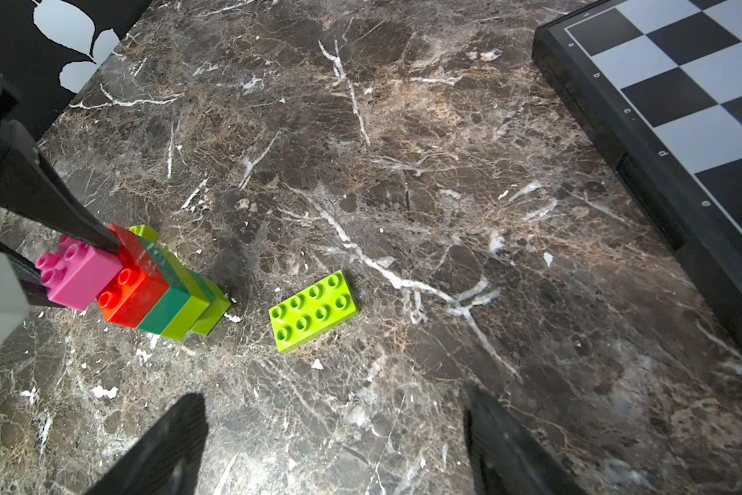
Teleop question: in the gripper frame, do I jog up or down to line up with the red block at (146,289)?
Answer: Move down.
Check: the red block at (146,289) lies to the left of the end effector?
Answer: yes
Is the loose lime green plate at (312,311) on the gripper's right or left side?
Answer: I'd say left.
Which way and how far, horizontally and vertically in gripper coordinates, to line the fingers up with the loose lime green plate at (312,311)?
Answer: Move 1.6 centimetres left and 8.1 centimetres down.
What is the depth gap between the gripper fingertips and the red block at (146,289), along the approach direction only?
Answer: 9.9 centimetres forward.
